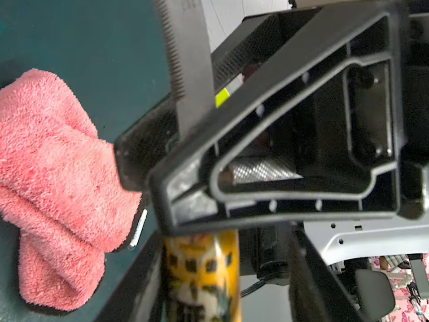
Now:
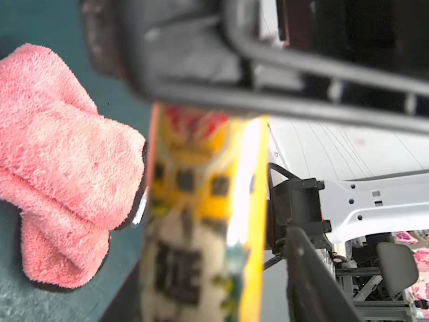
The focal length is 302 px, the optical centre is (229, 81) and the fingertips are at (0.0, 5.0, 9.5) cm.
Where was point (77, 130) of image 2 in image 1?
[82, 154]
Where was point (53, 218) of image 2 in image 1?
[55, 240]
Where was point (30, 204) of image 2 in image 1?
[34, 225]
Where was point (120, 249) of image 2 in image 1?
[111, 273]
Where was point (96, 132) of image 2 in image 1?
[98, 156]
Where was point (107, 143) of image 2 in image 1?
[108, 166]
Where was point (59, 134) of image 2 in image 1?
[65, 157]
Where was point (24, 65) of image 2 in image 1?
[33, 90]
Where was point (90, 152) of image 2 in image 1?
[93, 175]
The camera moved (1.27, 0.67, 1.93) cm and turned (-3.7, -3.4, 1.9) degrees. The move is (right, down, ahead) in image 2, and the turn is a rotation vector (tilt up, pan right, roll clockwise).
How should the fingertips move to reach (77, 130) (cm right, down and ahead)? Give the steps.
Same point in image 1: (82, 154)
Lens distortion: small
Without the rotation = (82, 154) rotated by (3.7, 3.4, -1.9) degrees = (107, 136)
Shift in x = 107 - 77 = 30 px
Pixels from centre = 107 - 229 = -122 px
Depth = (focal length * move right - pixels from centre * move ahead) / shift = (302 * 1.27 - (-122) * 1.93) / 30 = (383.54 - (-235.46)) / 30 = 619 / 30 = 20.6 cm
Right of the camera = (x - centre x) * depth / focal length = (77 - 229) * 20.6 / 302 = -10.4 cm
Down from the camera = (y - centre y) * depth / focal length = (130 - 81) * 20.6 / 302 = 3.3 cm
Offset = (right, down, depth) - fingertips = (-10.4, 3.3, 20.6) - (0.0, 5.0, 9.5) = (-10.4, -1.7, 11.1) cm
Between the fingers? no
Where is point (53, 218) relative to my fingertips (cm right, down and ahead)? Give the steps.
Same point in image 1: (55, 240)
Lens distortion: small
Without the rotation = (55, 240) rotated by (3.7, 3.4, -1.9) degrees = (88, 217)
Shift in x = 88 - 53 = 35 px
Pixels from centre = 88 - 229 = -141 px
Depth = (focal length * move right - pixels from centre * move ahead) / shift = (302 * 1.27 - (-141) * 1.93) / 35 = (383.54 - (-272.13)) / 35 = 655.67 / 35 = 18.7 cm
Right of the camera ≈ -10.9 cm
Down from the camera ≈ 8.0 cm
Offset = (right, down, depth) - fingertips = (-10.9, 8.0, 18.7) - (0.0, 5.0, 9.5) = (-10.9, 3.0, 9.2) cm
Between the fingers? no
